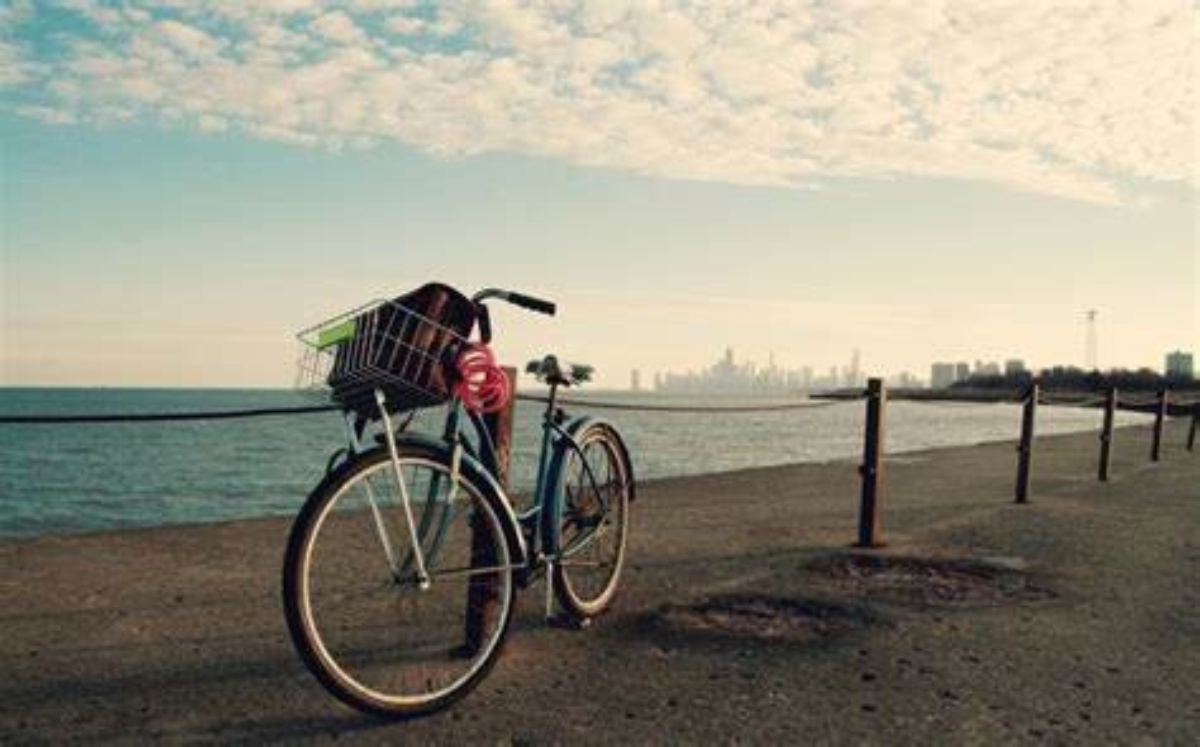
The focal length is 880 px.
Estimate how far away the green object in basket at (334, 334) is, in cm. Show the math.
Endpoints: (317, 340), (356, 325)
Real size ≈ 14.9 cm
Size in the image = √((356 - 317)² + (340 - 325)²) = 42 px
Depth = focal length × real size / size in the image = 880 × 14.9 / 42 = 312.2 cm
